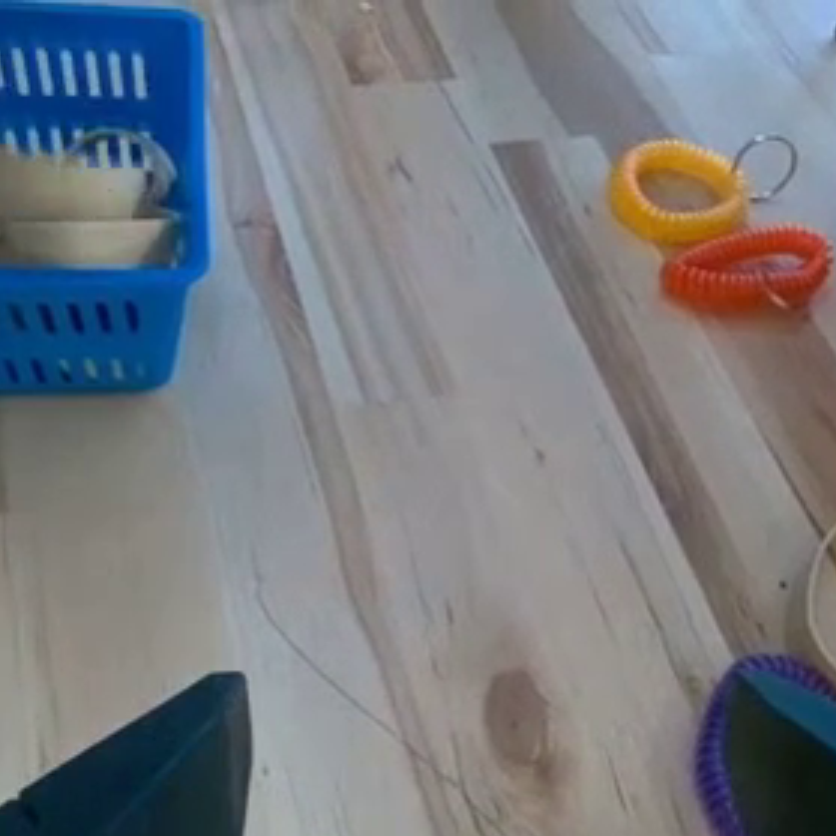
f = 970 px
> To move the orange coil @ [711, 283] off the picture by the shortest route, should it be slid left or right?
right
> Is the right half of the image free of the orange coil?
no
